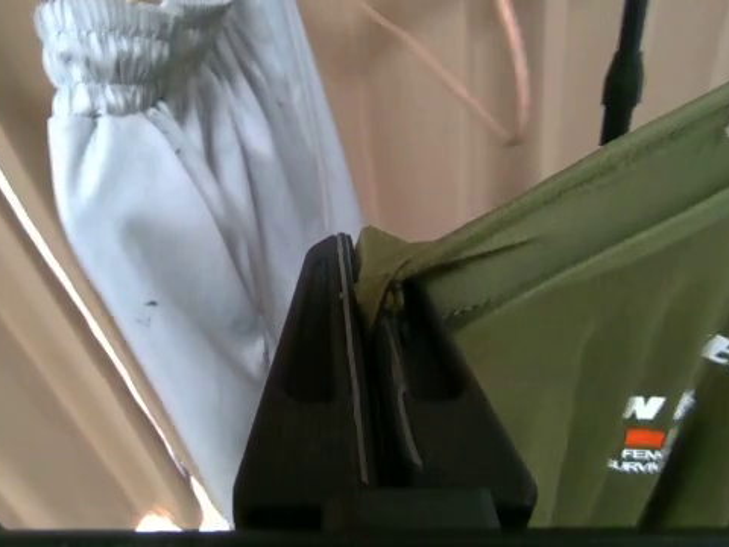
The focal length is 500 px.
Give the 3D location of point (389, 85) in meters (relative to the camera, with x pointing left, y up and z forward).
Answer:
(-0.030, 0.245, 0.648)

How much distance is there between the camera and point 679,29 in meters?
0.801

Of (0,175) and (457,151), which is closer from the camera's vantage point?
(0,175)

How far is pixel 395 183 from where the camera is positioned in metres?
0.734

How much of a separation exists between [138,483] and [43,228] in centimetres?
52.6

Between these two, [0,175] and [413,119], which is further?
[413,119]

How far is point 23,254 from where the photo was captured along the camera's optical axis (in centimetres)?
55.4

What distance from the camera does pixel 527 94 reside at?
0.747m

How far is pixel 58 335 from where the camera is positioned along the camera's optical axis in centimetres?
63.0

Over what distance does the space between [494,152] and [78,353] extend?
2.236ft

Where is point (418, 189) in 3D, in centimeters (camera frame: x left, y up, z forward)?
(-7.8, 12.7, 75.6)

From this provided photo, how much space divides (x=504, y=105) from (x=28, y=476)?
0.925m

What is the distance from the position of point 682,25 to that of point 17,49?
906 mm

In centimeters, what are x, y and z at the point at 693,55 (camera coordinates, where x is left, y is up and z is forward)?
(-52.3, 35.0, 84.0)

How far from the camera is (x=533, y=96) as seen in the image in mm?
756

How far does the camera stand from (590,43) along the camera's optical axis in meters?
0.740

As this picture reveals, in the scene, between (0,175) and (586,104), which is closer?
(0,175)

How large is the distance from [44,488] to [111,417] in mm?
172

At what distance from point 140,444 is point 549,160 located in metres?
0.823

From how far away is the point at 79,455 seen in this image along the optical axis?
29.43 inches

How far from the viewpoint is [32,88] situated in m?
0.465
